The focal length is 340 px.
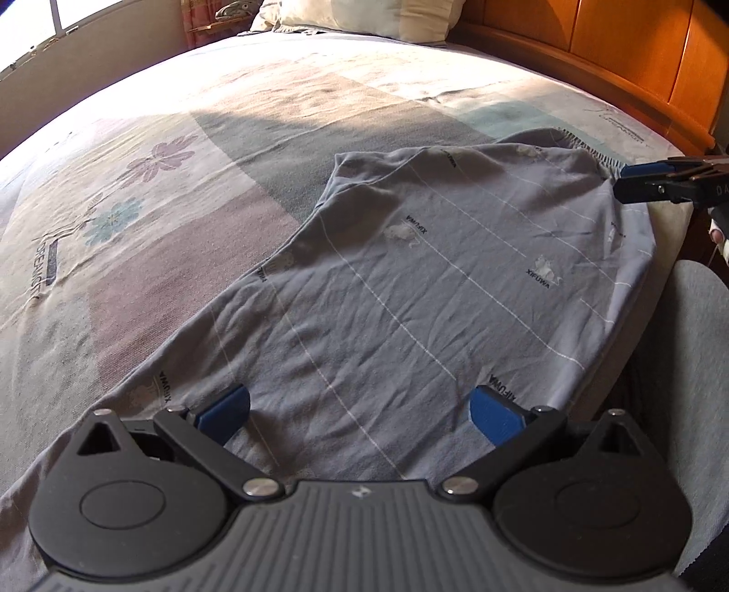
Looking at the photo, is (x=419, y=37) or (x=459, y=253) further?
(x=419, y=37)

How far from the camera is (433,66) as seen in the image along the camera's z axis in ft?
1.653

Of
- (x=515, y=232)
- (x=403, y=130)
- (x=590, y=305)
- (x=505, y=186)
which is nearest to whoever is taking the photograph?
(x=590, y=305)

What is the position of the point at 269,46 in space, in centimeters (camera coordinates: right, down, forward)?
(-25.5, -72.2, 70.8)

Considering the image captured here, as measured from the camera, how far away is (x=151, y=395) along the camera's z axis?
154mm

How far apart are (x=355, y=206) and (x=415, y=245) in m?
0.050

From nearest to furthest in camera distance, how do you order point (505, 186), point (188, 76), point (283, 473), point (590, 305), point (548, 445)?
point (548, 445) < point (283, 473) < point (590, 305) < point (505, 186) < point (188, 76)

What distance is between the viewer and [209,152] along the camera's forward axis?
0.316 m

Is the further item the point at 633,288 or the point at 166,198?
the point at 166,198

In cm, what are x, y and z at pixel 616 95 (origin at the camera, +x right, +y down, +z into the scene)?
(55.4, -46.0, 46.7)

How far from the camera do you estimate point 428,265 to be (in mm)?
205

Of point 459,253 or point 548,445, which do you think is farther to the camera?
point 459,253

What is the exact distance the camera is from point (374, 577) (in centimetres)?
3.7

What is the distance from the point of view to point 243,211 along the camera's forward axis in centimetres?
25.0

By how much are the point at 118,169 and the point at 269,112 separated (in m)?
0.209

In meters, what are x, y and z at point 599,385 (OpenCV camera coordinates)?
(0.143, 0.047, 0.163)

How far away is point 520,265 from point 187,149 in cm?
36.4

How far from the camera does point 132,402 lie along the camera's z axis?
0.490 ft

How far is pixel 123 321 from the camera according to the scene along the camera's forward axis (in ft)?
0.618

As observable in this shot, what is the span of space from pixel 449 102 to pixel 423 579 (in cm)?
47.9

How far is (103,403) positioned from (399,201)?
237 mm

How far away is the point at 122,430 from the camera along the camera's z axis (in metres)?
0.069

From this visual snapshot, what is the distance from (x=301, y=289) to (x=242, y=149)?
0.704 feet
